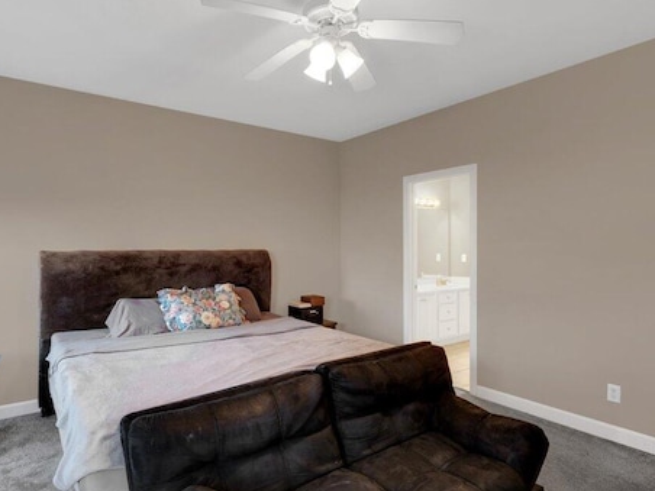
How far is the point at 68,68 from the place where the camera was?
2.93m

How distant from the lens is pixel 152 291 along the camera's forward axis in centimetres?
359

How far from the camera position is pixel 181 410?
1.48 metres

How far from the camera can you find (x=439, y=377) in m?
2.26

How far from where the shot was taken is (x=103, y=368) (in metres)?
2.14

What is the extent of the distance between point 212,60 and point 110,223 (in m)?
1.73

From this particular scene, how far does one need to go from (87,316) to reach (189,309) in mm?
890

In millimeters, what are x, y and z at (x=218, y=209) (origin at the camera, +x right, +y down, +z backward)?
(-1167, -382, -4174)

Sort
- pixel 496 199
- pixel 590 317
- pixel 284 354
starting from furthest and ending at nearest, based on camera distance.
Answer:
pixel 496 199
pixel 590 317
pixel 284 354

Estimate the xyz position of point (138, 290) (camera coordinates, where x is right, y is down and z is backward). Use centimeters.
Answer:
(-172, 41, -351)

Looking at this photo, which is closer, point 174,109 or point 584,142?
point 584,142

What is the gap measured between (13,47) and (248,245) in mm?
2544

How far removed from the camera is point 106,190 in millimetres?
3498

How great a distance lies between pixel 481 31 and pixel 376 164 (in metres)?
2.25

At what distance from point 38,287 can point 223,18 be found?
101 inches

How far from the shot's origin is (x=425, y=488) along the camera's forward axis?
5.20 ft

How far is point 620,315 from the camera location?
2907mm

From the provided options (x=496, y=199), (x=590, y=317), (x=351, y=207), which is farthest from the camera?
(x=351, y=207)

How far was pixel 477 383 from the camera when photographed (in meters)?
3.74

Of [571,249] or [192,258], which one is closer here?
[571,249]

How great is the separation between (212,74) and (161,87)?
55cm

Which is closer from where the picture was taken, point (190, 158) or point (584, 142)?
point (584, 142)

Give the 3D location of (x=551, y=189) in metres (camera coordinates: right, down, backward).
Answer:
(1.77, -0.45, -3.27)
